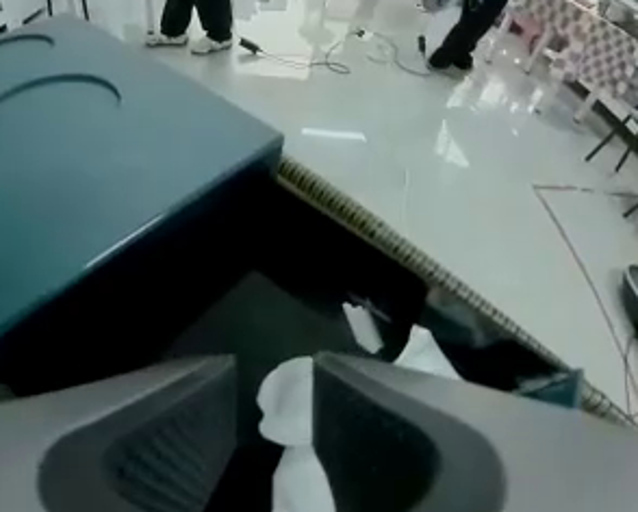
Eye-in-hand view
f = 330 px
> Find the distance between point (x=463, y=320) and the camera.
147 millimetres
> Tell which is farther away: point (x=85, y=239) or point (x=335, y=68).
point (x=335, y=68)
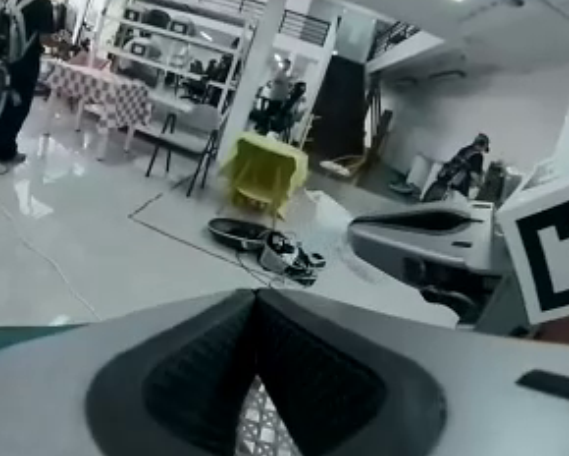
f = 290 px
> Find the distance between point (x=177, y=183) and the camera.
2691 millimetres
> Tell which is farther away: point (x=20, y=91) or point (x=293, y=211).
point (x=293, y=211)
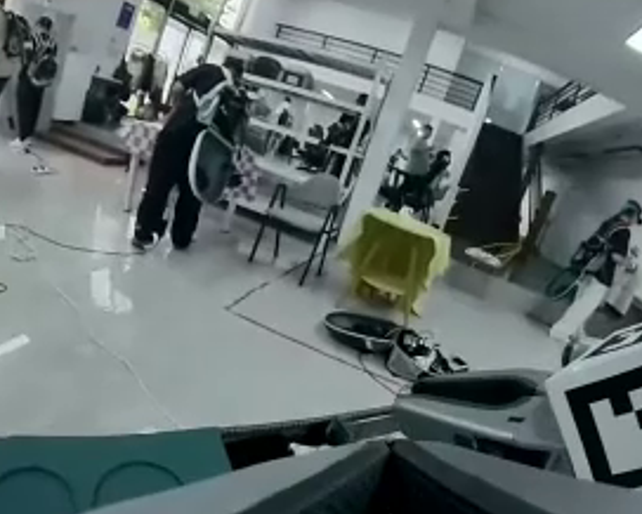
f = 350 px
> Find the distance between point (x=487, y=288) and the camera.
3534 millimetres
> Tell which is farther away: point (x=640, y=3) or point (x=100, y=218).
point (x=100, y=218)
